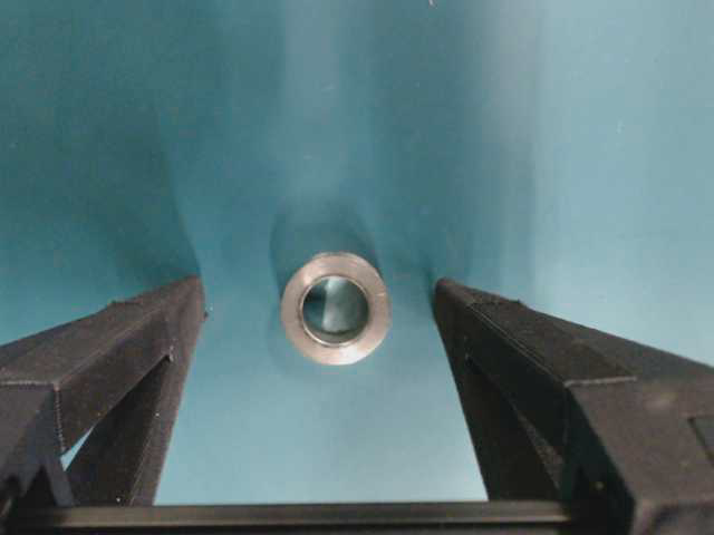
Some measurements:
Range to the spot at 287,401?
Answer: approx. 0.169 m
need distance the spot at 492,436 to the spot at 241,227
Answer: approx. 0.071 m
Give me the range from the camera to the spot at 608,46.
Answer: approx. 0.157 m
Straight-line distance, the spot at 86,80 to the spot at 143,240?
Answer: approx. 0.037 m
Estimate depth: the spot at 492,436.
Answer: approx. 0.134 m
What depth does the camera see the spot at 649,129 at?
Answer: approx. 0.161 m
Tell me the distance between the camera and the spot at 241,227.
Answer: approx. 0.162 m
